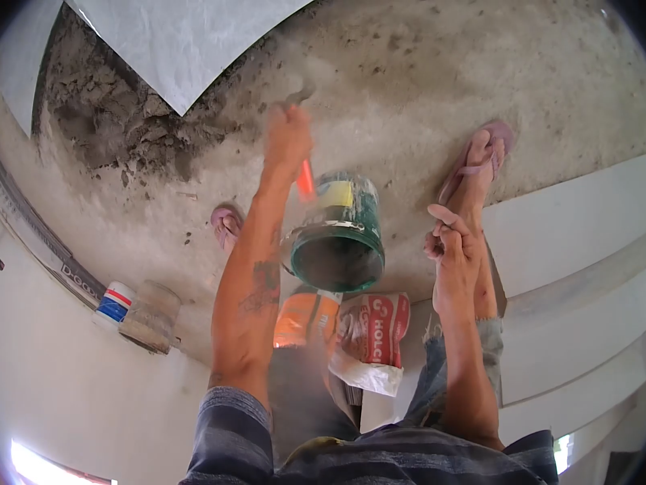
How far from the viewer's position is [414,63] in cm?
32.8

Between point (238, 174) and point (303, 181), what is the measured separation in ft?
0.926

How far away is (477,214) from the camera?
44.5 cm

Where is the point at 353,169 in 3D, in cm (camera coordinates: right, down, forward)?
(6.6, -15.6, 52.0)

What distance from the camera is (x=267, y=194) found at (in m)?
0.281

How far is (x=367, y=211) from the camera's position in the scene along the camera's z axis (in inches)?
17.57

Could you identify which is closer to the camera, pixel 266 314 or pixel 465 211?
pixel 266 314

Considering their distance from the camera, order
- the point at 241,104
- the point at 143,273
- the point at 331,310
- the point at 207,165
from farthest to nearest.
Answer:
the point at 143,273, the point at 331,310, the point at 207,165, the point at 241,104

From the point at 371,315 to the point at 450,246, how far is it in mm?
635

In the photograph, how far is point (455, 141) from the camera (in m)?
0.438

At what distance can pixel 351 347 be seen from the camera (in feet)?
2.457

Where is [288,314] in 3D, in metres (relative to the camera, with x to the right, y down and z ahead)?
(-0.113, 0.238, 0.792)

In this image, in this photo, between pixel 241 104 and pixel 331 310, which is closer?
pixel 241 104

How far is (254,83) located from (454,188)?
1.540 feet

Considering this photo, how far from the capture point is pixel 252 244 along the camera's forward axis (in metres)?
0.267

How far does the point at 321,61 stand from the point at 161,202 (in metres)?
0.606

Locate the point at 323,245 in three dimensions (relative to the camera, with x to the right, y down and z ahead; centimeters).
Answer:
(0.2, 0.6, 56.0)

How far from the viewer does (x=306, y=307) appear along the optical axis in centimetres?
78.5

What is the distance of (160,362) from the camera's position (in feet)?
6.197

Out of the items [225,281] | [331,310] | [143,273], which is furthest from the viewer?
[143,273]

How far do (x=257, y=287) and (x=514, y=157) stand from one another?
0.596 meters

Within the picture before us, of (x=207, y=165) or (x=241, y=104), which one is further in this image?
(x=207, y=165)

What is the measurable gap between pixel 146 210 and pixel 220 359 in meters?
0.710
